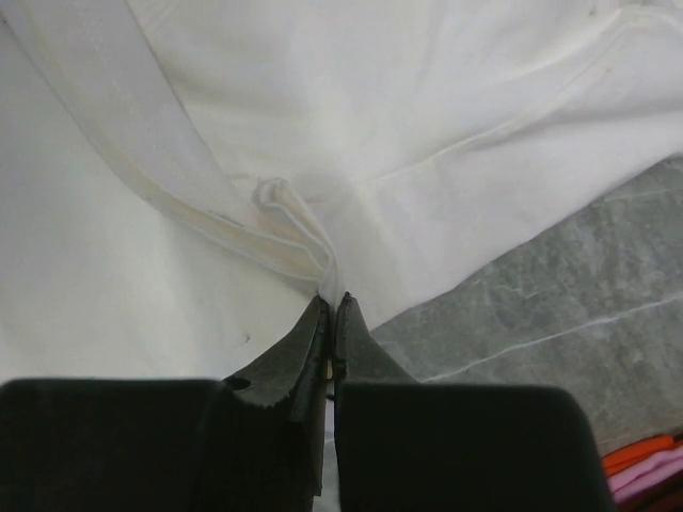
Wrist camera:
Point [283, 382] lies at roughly 75 millimetres from the camera.
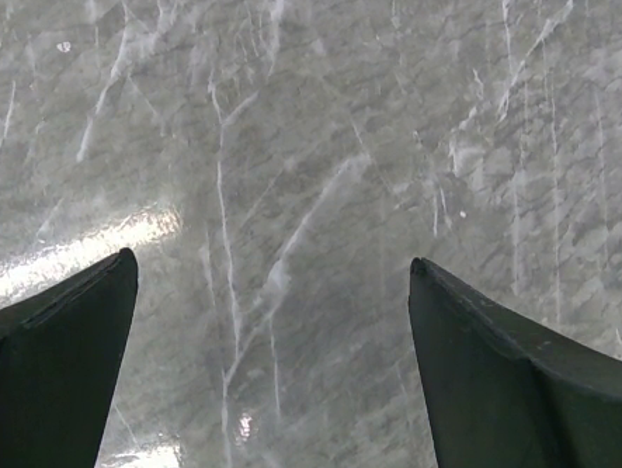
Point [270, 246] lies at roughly 320 millimetres from the camera.
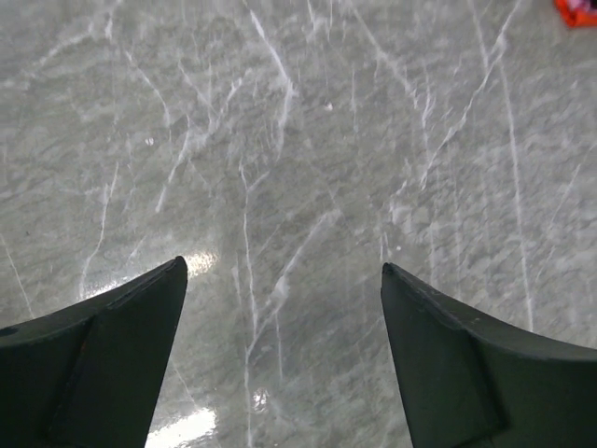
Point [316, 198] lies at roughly 352 millimetres from the camera.
